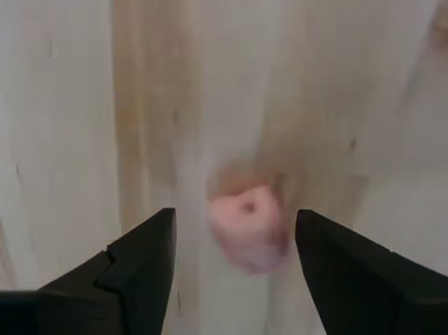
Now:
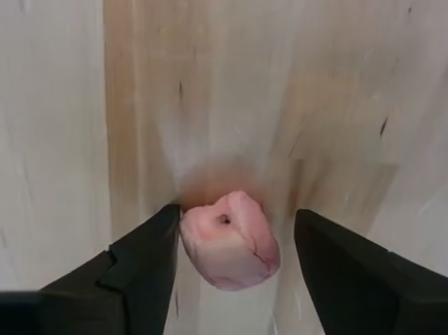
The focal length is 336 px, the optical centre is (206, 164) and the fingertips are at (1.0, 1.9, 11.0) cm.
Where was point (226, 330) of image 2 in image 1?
[225, 324]
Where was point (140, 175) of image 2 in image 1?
[144, 185]
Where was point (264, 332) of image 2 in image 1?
[261, 329]
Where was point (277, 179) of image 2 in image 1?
[263, 189]
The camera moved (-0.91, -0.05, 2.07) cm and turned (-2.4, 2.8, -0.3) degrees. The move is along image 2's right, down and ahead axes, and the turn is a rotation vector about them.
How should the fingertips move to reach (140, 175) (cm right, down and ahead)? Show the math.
Match in image 1: (144, 185)
Lens distortion: small
With the camera's turn undone = (144, 185) rotated by (2.4, -2.8, 0.3) degrees = (127, 171)
Parallax in x = 127 - 140 = -13 px
Pixels from centre = 127 - 206 = -79 px
Depth = (focal length · move right - pixels from centre · move ahead) / parallax = (336 · (-0.91) - (-79) · 2.07) / (-13) = (-305.76 - (-163.53)) / (-13) = -142.23 / (-13) = 10.9 cm
Right of the camera = (x - centre x) · depth / focal length = (140 - 206) · 10.9 / 336 = -2.1 cm
Down from the camera = (y - centre y) · depth / focal length = (175 - 164) · 10.9 / 336 = 0.4 cm
From the fingertips = (right, down, depth) - fingertips = (-2.1, 0.4, 10.9) - (1.0, 1.9, 11.0) = (-3.1, -1.5, -0.1) cm
Between the fingers? maybe
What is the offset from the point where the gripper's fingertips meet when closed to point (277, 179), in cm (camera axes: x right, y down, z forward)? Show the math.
Match in image 1: (263, 189)
Lens distortion: small
With the camera's turn undone = (263, 189) rotated by (2.4, -2.8, 0.3) degrees = (246, 175)
Parallax in x = 246 - 277 = -31 px
Pixels from centre = 246 - 206 = 40 px
Depth = (focal length · move right - pixels from centre · move ahead) / parallax = (336 · (-0.91) - 40 · 2.07) / (-31) = (-305.76 - 82.8) / (-31) = -388.56 / (-31) = 12.5 cm
Right of the camera = (x - centre x) · depth / focal length = (277 - 206) · 12.5 / 336 = 2.6 cm
Down from the camera = (y - centre y) · depth / focal length = (179 - 164) · 12.5 / 336 = 0.6 cm
From the fingertips = (right, down, depth) - fingertips = (2.6, 0.6, 12.5) - (1.0, 1.9, 11.0) = (1.6, -1.3, 1.5) cm
Between the fingers? no
